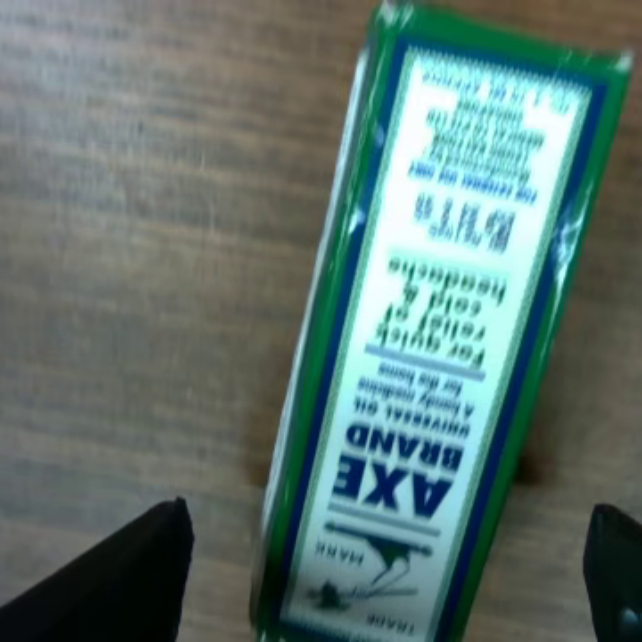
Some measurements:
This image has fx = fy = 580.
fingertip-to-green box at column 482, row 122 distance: 65 millimeters.
